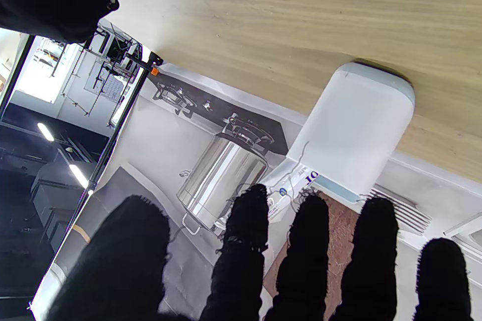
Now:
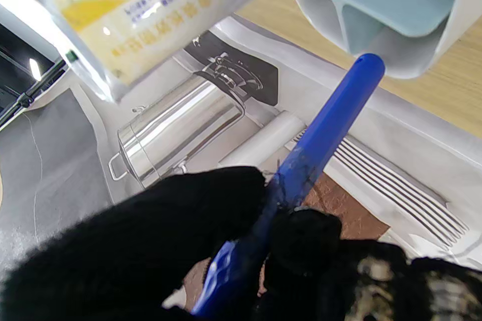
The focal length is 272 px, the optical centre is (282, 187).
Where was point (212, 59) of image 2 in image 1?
[226, 120]
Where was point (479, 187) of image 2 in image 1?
[433, 190]
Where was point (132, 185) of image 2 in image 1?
[208, 236]
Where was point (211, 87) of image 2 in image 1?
[236, 147]
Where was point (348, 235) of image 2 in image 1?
hidden
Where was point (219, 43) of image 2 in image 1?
[226, 105]
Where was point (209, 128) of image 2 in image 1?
[245, 181]
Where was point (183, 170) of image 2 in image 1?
hidden
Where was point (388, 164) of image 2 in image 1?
[374, 185]
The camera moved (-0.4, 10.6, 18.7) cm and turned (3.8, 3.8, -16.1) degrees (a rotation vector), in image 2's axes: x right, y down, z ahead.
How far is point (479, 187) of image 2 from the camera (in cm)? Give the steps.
Match in image 1: (433, 190)
Lens distortion: small
With the camera's turn undone = (433, 190) rotated by (-3.8, -3.8, 16.1) degrees = (403, 246)
Shift in x = 403 − 479 = -76 px
Pixels from centre = 403 − 282 = 121 px
Depth = (focal length × move right − pixels from centre × move ahead) / shift = (272 × (-0.4) − 121 × 18.7) / (-76) = (-108.8 − 2262.7) / (-76) = -2371.5 / (-76) = 31.2 cm
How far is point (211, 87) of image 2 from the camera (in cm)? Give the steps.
Match in image 1: (236, 147)
Lens distortion: small
With the camera's turn undone = (236, 147) rotated by (-3.8, -3.8, 16.1) degrees = (228, 151)
Shift in y = 151 − 87 = 64 px
Pixels from centre = 151 − 187 = -36 px
Depth = (focal length × move down − pixels from centre × move ahead) / shift = (272 × 10.6 − (-36) × 18.7) / 64 = (2883.2 − (-673.2)) / 64 = 3556.4 / 64 = 55.6 cm
